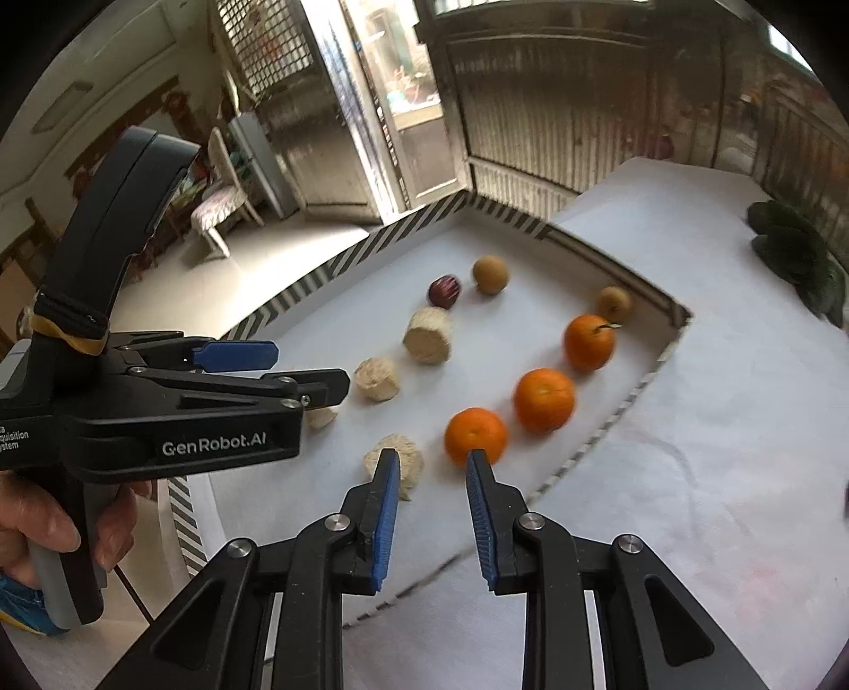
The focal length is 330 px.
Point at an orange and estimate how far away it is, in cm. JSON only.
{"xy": [544, 396], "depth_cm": 15.2}
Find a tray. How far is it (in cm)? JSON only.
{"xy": [346, 312], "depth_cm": 25.4}
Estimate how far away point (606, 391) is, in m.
0.172
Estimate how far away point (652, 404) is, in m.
0.163
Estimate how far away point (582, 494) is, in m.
0.148
